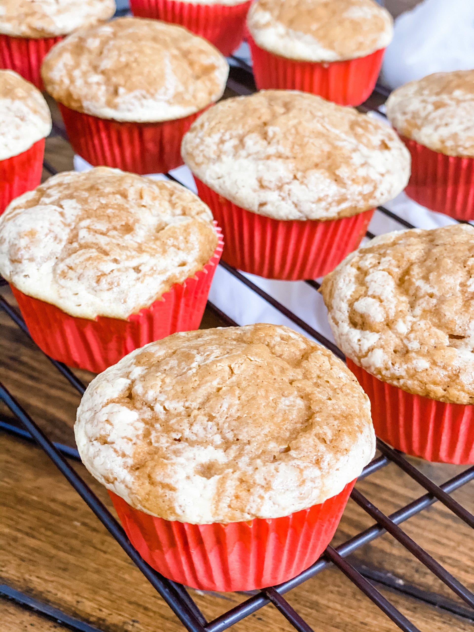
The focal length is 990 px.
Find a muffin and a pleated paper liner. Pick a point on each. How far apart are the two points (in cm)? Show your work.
Muffin: at (226, 452), depth ~ 24.6 cm
Pleated paper liner: at (234, 545), depth ~ 25.1 cm
Difference in the image plane ~ 2.4 cm
Depth difference = 25.1 - 24.6 = 0.5 cm
Straight-line distance = sqrt(difference in the image plane**2 + depth difference**2) = sqrt(2.4**2 + 0.5**2) = 2.5 cm
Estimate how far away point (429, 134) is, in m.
0.364
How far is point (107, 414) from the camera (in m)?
0.255
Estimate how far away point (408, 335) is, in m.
0.285
